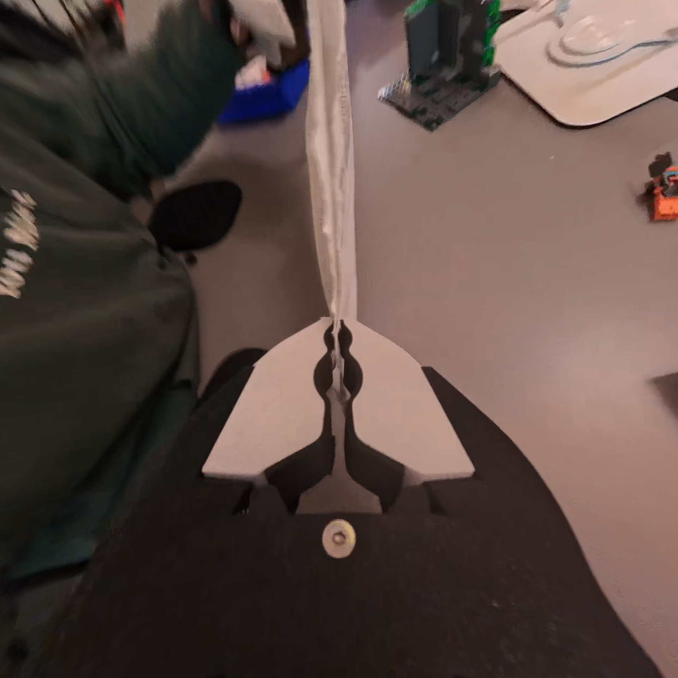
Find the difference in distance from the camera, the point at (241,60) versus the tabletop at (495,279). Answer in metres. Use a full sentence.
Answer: From the viewpoint, the point at (241,60) is farther than the tabletop at (495,279) by approximately 0.073 m.
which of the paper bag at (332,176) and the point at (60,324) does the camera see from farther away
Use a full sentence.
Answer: In terms of distance to the camera, between the paper bag at (332,176) and the point at (60,324) the larger belongs to the point at (60,324).
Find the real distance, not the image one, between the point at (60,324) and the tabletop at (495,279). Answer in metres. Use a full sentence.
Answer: Taking depth into account, the point at (60,324) and the tabletop at (495,279) are 0.376 m apart.
